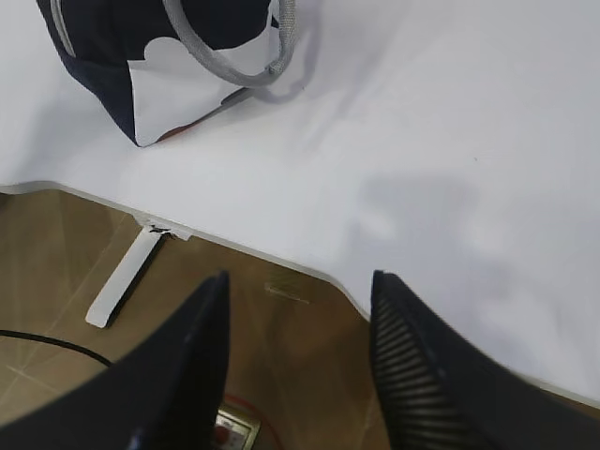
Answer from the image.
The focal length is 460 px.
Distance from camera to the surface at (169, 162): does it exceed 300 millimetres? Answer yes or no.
Yes.
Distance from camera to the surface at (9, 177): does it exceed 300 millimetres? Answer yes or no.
Yes.
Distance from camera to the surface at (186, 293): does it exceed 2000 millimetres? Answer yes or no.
No.
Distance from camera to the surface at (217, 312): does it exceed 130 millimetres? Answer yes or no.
No.
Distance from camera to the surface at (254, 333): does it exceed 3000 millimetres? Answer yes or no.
No.
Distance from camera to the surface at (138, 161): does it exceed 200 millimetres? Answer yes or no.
Yes.
